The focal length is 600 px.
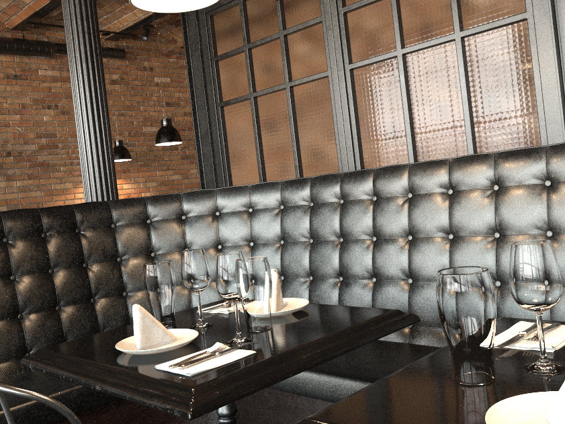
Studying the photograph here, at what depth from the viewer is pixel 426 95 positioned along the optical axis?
113 inches

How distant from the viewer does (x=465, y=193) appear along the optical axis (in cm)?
228

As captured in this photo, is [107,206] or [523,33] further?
[107,206]

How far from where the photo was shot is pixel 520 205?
212 cm

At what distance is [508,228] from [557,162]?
0.28 m

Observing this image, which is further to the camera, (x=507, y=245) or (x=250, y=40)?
(x=250, y=40)

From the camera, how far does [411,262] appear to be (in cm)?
241

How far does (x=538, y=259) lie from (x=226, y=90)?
300cm

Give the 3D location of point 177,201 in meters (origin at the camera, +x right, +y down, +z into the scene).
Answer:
(-0.55, -0.06, 3.10)

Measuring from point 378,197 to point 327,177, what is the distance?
31 centimetres

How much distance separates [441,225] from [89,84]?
7.32 feet

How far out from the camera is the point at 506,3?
2.56 m

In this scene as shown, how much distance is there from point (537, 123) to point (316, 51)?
129cm

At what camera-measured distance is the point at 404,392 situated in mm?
1118

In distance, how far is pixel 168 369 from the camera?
1.42 meters

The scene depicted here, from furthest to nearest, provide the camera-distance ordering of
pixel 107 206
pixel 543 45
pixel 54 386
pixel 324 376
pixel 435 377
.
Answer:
pixel 107 206 → pixel 543 45 → pixel 54 386 → pixel 324 376 → pixel 435 377

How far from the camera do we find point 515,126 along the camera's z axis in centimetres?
259

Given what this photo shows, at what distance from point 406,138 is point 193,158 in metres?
6.33

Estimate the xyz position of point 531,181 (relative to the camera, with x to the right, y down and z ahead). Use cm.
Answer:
(87, -11, 211)

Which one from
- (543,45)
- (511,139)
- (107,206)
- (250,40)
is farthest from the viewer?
(250,40)

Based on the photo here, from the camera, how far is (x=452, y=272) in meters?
1.18

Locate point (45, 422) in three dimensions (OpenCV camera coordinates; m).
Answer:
(-0.86, 0.77, 2.16)

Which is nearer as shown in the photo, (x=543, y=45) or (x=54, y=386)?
(x=54, y=386)
